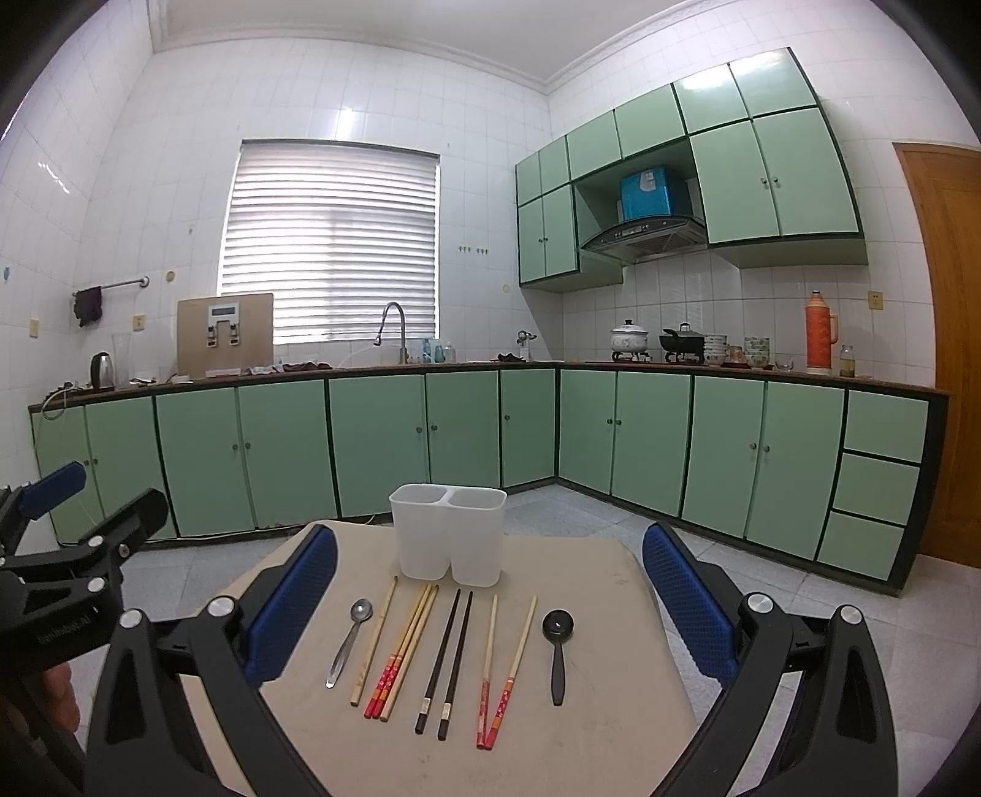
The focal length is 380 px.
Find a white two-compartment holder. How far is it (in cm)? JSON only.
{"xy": [448, 532], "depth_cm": 46.9}
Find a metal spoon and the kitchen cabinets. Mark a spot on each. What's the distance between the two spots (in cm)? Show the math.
Metal spoon: pixel (350, 638), depth ≈ 34.9 cm
Kitchen cabinets: pixel (381, 442), depth ≈ 176.5 cm
Gap across the image ≈ 39.2 cm
Depth gap = 176.5 - 34.9 = 141.6 cm
Straight-line distance = √(gap across the image² + depth gap²) = √(39.2² + 141.6²) = 146.9 cm
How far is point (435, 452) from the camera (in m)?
1.911
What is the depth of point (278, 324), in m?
1.919
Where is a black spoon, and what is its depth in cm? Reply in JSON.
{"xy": [557, 637], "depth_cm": 35.4}
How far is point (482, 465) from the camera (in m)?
2.084
